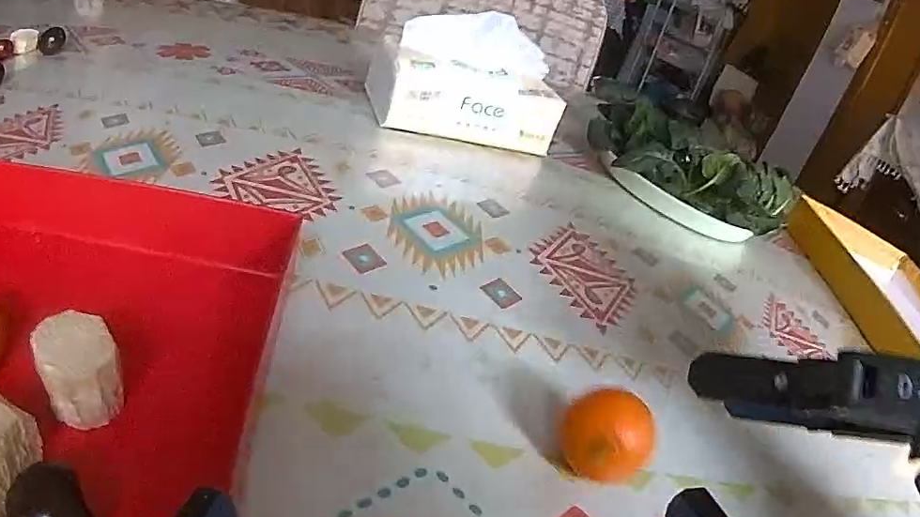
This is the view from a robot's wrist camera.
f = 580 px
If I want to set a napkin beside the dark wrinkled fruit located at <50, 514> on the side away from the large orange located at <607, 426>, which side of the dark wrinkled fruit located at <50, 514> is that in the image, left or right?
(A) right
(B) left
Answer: (B)
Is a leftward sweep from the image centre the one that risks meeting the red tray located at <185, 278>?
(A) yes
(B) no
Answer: (A)
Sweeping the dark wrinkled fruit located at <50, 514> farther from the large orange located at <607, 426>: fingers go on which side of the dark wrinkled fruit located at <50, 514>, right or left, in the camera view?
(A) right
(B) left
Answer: (A)
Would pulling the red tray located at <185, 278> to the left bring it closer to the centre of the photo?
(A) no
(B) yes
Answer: (A)
